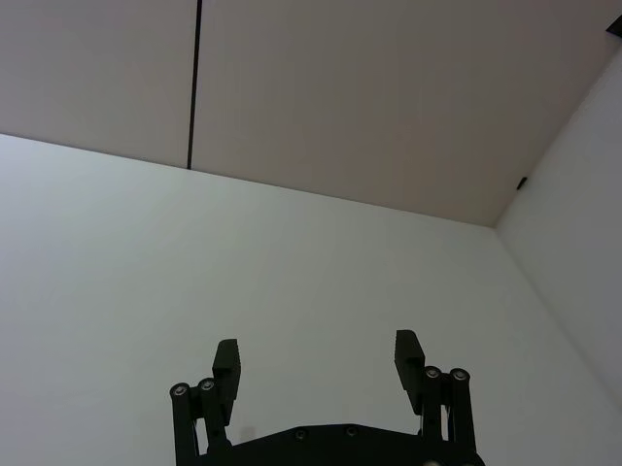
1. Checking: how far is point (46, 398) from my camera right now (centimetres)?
24.8 centimetres.
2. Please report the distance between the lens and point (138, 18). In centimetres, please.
I'd say 35.8 centimetres.
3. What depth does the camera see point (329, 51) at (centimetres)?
It's roughly 38.1 centimetres from the lens.
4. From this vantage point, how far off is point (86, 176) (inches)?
About 16.0 inches.
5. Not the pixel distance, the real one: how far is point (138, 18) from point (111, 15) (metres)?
0.024 metres
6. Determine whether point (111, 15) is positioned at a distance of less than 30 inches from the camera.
Yep.
